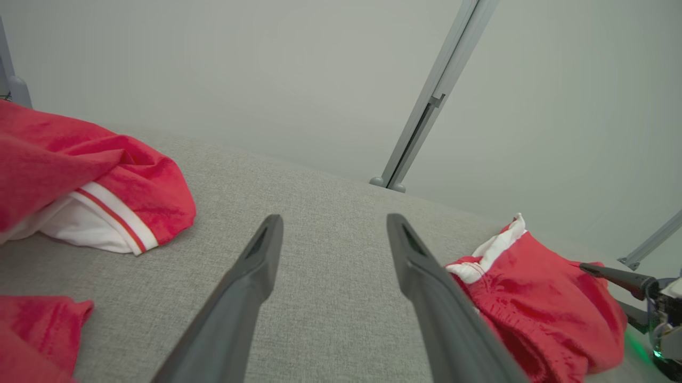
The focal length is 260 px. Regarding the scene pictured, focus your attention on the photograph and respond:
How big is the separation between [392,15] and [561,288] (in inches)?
22.72

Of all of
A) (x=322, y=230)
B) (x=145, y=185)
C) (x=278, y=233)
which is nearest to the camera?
(x=278, y=233)

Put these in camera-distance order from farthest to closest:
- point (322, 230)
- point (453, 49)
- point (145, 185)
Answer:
1. point (453, 49)
2. point (322, 230)
3. point (145, 185)

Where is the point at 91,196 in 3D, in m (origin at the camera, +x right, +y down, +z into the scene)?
(-0.171, -0.006, 0.172)

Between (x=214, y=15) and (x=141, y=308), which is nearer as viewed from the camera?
(x=141, y=308)

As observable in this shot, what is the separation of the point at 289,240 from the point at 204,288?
8.2 cm

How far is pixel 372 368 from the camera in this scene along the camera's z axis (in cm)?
17.0

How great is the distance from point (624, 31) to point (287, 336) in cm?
93.8

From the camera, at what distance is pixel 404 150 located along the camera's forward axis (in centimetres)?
71.3

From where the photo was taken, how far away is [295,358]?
0.524 ft

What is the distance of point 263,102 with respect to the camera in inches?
24.53

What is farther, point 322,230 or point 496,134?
point 496,134

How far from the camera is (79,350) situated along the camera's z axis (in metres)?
0.128

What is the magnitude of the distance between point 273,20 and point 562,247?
0.752 metres

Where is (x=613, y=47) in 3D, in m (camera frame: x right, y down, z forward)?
(0.647, -0.377, 0.580)

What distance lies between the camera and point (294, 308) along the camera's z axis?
0.612 ft

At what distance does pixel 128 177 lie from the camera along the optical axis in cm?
19.1

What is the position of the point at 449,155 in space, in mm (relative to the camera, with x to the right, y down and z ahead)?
(296, -136, 718)

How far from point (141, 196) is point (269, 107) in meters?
0.493

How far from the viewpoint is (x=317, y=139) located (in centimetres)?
67.8

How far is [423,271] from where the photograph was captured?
7.6 cm

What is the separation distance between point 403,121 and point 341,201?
1.380 feet

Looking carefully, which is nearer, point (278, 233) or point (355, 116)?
point (278, 233)
